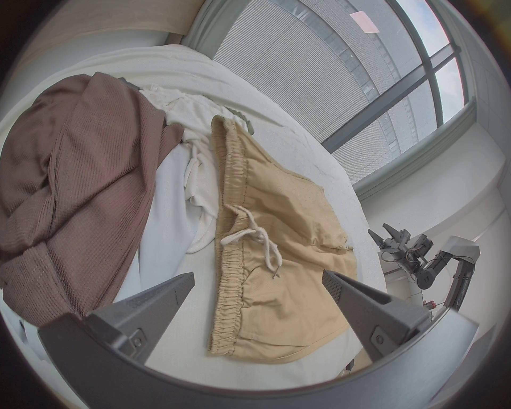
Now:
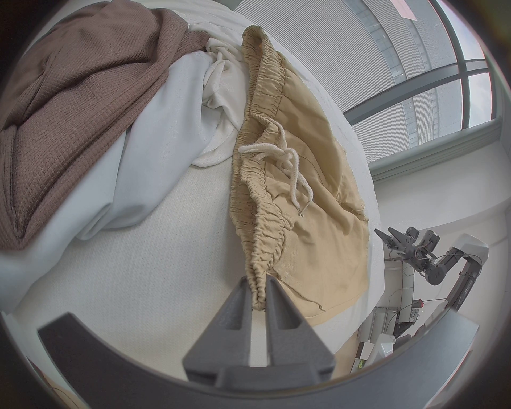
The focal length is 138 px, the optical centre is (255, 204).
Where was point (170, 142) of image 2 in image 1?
[168, 245]
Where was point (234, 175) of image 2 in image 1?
[217, 258]
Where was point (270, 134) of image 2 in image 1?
[241, 220]
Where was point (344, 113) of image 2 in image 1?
[325, 141]
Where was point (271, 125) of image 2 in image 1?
[240, 214]
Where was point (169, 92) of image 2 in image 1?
[160, 203]
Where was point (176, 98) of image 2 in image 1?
[166, 208]
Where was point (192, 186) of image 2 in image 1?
[187, 268]
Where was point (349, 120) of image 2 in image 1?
[331, 148]
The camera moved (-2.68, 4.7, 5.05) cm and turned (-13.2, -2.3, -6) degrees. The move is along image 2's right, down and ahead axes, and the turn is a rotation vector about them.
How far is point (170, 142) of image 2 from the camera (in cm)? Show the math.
In image 1: (168, 245)
Lens distortion: too large to triangulate
Depth by eye ≈ 8.4 cm
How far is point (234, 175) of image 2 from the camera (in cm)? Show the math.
In image 1: (217, 258)
Lens distortion: small
With the camera's turn undone = (217, 258) rotated by (13.2, 2.3, 6) degrees = (221, 220)
Parallax in y = 220 - 175 = 45 px
Pixels from centre = 220 - 204 = 16 px
Depth = (focal length * move down - pixels from centre * move ahead) / parallax = (138 * 4.7 - 16 * 5.05) / 45 = (648.6 - 80.8) / 45 = 567.8 / 45 = 12.6 cm
